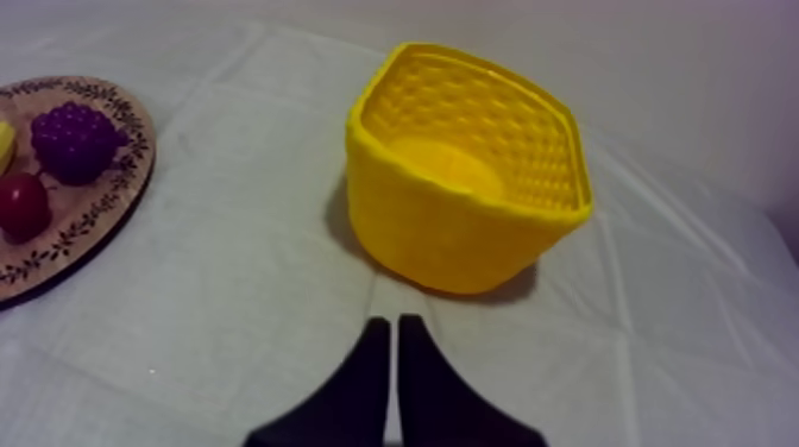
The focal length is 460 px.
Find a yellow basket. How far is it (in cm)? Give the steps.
Position in the image: (467, 214)
Edge pixels: (348, 119), (569, 230)
Size in pixels = √((569 − 348)² + (230 − 119)²) = 247 px
Actual size ≈ 15.8 cm
Distance from the camera = focal length × actual size / size in pixels = 460 × 15.8 / 247 = 29.4 cm
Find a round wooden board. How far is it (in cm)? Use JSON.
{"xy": [89, 207], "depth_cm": 28.9}
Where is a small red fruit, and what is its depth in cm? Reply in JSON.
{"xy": [26, 214], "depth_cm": 24.3}
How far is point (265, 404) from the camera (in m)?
0.247
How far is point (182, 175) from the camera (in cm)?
35.0
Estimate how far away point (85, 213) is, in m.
0.285
